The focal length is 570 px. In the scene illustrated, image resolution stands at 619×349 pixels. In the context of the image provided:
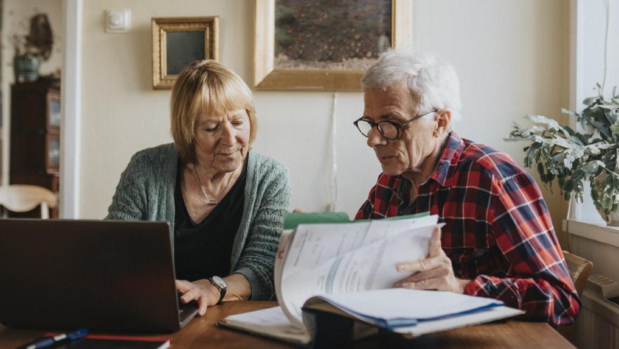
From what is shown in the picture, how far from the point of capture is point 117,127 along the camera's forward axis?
2259 mm

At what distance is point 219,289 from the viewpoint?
4.00 feet

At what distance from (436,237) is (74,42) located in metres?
1.84

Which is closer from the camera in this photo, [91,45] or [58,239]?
[58,239]

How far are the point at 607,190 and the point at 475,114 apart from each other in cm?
66

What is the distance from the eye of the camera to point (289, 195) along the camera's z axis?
1608 millimetres

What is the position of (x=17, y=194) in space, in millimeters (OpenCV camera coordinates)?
(-1868, 128, 3589)

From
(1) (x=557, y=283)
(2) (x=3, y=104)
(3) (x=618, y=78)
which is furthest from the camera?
(2) (x=3, y=104)

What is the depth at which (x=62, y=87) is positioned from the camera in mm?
2246

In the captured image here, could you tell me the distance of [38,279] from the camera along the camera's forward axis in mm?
923

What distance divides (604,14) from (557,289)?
1.33 meters

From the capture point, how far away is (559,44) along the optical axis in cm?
214

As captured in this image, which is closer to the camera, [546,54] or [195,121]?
[195,121]

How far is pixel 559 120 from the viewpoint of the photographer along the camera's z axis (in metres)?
2.13

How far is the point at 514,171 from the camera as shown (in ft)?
3.96

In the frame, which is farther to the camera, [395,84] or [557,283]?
[395,84]

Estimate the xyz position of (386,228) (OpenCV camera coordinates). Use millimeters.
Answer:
(116, 82, 865)

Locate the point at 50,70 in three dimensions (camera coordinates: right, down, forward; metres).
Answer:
(-2.10, -0.84, 4.54)

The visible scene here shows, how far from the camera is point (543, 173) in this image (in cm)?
180

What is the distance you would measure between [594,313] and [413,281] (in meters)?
1.03

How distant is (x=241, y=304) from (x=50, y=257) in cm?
40

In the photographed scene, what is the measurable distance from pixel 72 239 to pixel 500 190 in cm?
81

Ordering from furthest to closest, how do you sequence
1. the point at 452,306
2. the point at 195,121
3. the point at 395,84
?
the point at 195,121
the point at 395,84
the point at 452,306
